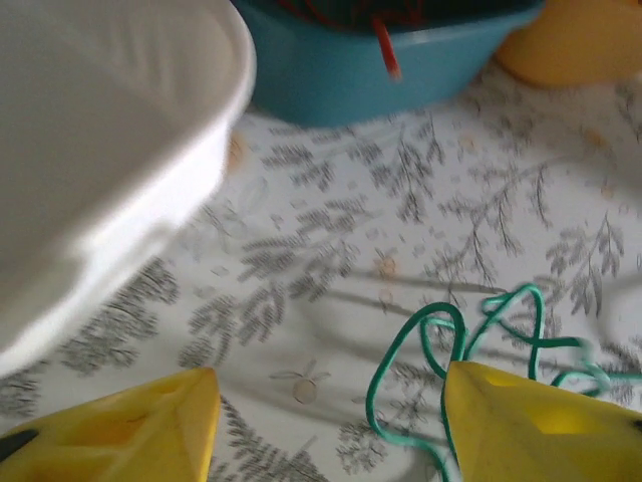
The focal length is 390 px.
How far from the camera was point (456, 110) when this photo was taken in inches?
9.07

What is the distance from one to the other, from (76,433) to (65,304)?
58mm

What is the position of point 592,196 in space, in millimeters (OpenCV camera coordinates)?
(154, -26, 222)

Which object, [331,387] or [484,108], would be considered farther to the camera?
[484,108]

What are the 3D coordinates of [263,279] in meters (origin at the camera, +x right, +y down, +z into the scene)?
(-0.025, 0.016, 0.162)

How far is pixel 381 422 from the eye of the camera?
0.481ft

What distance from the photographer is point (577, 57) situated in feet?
0.751

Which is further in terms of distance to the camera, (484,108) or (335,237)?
(484,108)

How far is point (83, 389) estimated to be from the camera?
0.433 ft

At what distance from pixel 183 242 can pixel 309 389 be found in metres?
0.078

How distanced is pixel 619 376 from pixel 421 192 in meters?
0.122

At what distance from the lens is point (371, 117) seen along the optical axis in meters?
0.203

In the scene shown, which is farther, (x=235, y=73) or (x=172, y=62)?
(x=172, y=62)

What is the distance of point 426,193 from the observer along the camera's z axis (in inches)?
7.82

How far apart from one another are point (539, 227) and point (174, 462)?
0.655ft

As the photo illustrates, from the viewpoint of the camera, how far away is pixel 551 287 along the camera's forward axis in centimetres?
18.9

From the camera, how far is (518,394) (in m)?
0.072
